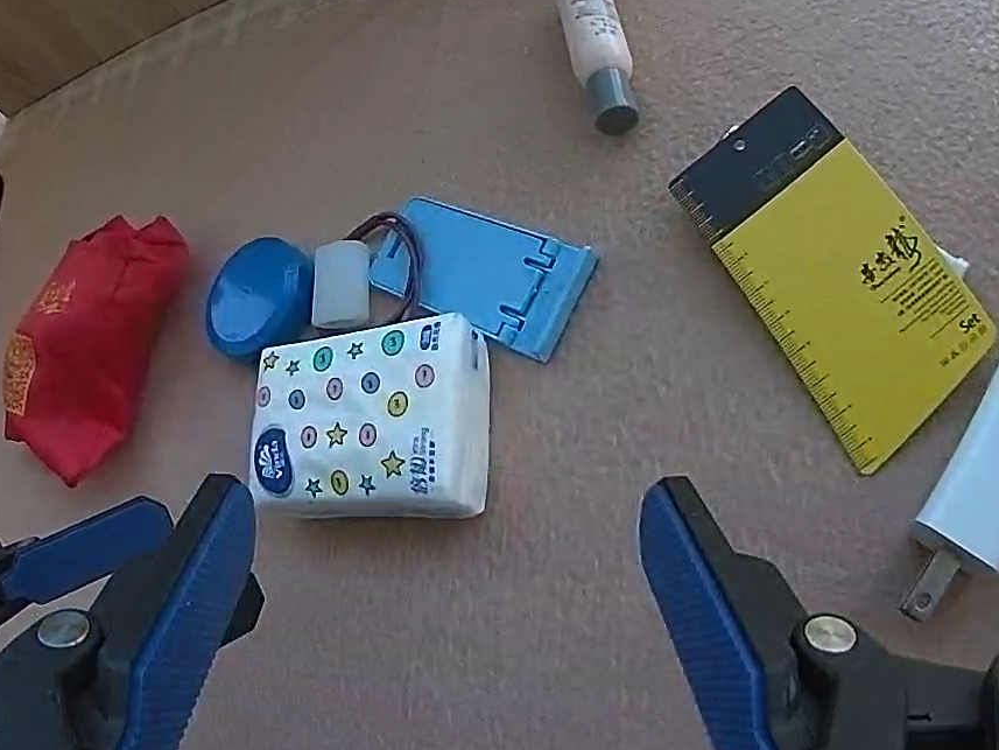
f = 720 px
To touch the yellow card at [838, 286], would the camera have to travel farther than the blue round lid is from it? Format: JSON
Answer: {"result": "no"}
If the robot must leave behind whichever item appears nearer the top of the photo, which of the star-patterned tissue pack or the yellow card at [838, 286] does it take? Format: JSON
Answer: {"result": "the star-patterned tissue pack"}
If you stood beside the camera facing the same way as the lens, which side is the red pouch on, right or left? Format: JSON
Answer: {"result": "left"}
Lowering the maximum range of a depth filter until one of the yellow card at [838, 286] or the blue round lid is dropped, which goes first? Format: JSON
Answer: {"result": "the blue round lid"}
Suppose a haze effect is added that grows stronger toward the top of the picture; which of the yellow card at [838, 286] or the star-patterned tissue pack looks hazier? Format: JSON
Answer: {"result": "the yellow card"}
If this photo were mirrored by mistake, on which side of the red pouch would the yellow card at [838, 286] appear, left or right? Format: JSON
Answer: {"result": "left"}
